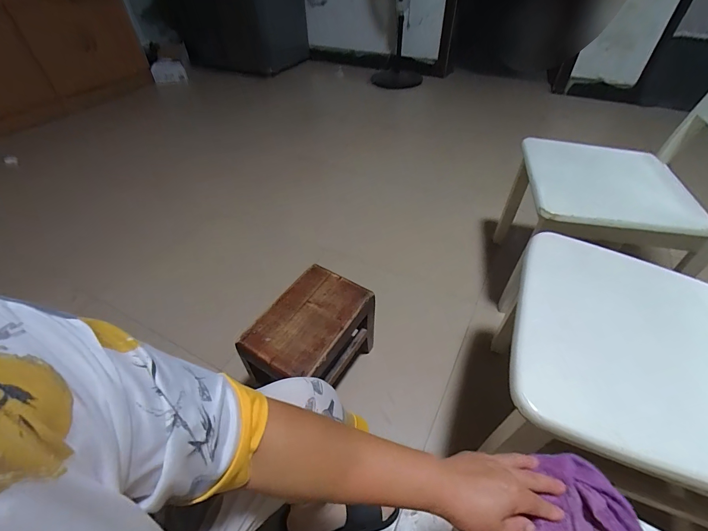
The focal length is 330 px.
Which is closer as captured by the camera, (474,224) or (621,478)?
(621,478)

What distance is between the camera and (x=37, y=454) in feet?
0.558

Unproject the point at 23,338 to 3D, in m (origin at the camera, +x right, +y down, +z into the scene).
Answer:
(-0.179, 0.039, 0.180)

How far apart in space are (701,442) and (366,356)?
2.347 ft

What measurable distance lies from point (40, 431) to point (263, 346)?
0.573 meters

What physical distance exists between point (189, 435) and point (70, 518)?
72 millimetres

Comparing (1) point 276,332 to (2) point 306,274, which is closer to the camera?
(1) point 276,332

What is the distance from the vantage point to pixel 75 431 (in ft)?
0.628

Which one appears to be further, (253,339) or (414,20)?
(414,20)

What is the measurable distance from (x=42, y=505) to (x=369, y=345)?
2.892 ft

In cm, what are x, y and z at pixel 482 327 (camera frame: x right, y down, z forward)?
(40.6, 19.4, 105.1)

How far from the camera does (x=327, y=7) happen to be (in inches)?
91.43

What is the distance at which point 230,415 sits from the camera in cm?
28.7

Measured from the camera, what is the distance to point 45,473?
0.172m

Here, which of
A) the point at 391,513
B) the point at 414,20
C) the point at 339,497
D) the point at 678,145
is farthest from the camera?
the point at 414,20

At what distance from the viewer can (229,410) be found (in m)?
0.290

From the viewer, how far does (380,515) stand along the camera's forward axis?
704 millimetres

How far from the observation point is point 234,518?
384mm

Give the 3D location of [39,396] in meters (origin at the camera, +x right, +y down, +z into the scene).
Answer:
(-0.167, 0.070, 0.176)

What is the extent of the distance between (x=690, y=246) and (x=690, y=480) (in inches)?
25.30

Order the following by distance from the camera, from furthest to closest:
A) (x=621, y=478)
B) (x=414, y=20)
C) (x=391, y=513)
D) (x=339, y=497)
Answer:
(x=414, y=20) → (x=391, y=513) → (x=621, y=478) → (x=339, y=497)

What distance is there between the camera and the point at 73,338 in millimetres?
207

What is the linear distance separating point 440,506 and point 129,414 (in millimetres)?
292
